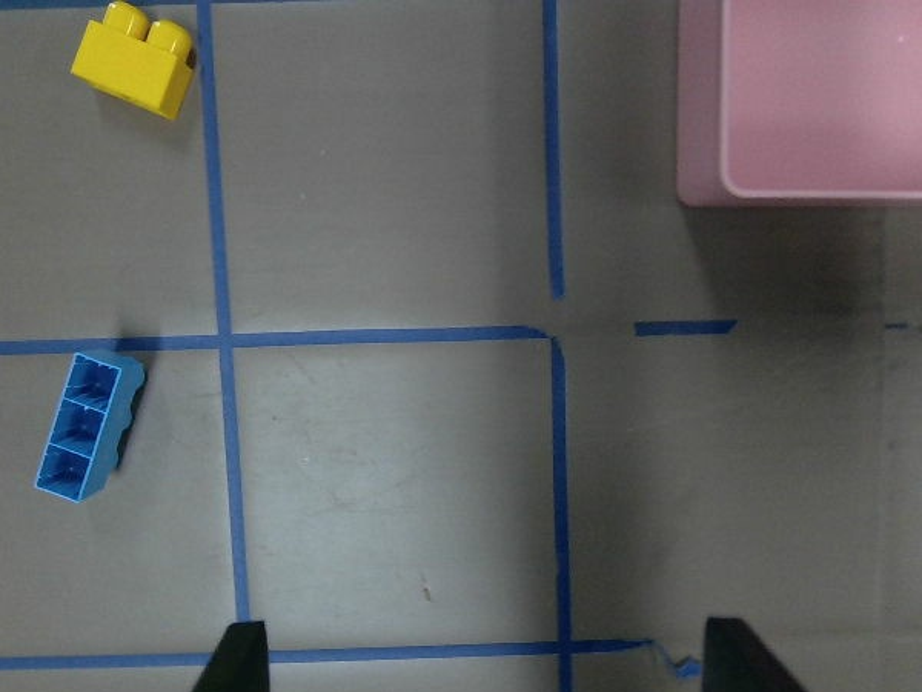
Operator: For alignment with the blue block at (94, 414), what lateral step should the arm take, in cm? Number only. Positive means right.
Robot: -25.3
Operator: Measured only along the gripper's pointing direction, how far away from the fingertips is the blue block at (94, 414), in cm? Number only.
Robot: 33.7
